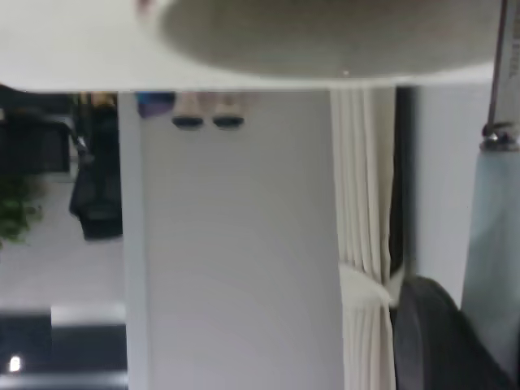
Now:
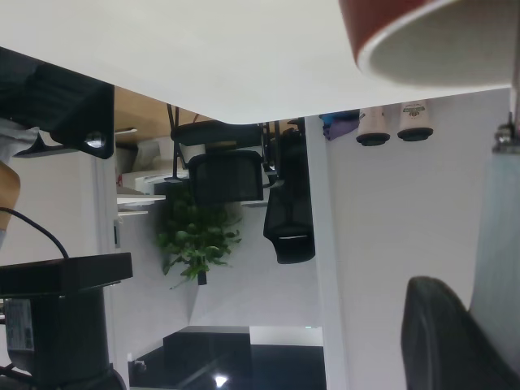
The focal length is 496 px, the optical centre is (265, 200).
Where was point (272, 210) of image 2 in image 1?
[81, 185]
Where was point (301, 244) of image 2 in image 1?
[110, 221]
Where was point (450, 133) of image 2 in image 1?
[259, 125]
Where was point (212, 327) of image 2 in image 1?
[3, 311]
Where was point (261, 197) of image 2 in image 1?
[67, 171]
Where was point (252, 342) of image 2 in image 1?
[53, 324]
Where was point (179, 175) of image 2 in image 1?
out of view
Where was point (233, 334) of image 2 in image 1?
[31, 317]
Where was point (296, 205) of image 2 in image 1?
[108, 182]
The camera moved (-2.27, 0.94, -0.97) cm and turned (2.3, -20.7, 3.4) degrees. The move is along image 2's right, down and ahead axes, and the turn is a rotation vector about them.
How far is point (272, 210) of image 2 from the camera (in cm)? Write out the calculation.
In image 1: (81, 185)
Lens distortion: small
Without the rotation = (81, 185) rotated by (-2.3, 20.7, -3.4) degrees = (268, 211)
Shift in x = 268 - 272 = -4 px, too small to triangulate
Depth by eye: about 344.0 cm
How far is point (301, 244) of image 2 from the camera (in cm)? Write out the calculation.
In image 1: (110, 221)
Lens distortion: small
Without the rotation = (110, 221) rotated by (-2.3, 20.7, -3.4) degrees = (296, 243)
Shift in x = 296 - 301 = -5 px, too small to triangulate
Depth by eye: about 355.1 cm
